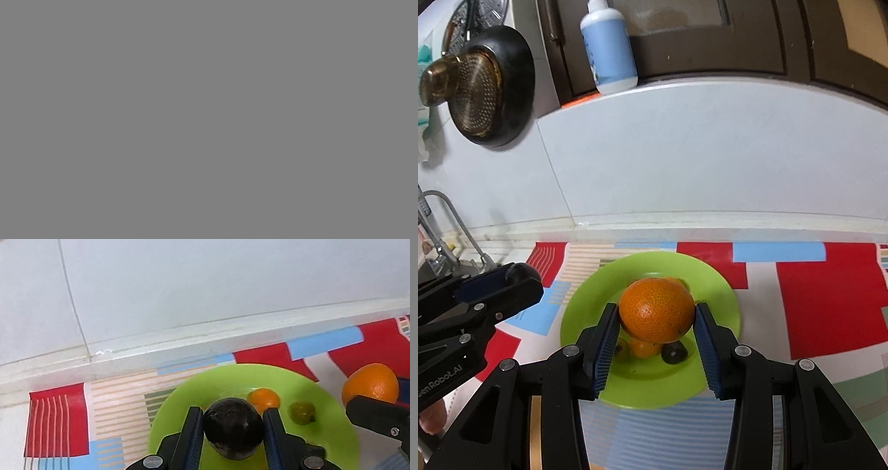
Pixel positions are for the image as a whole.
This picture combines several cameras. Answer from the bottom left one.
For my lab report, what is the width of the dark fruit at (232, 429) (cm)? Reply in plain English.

About 2.5 cm across.

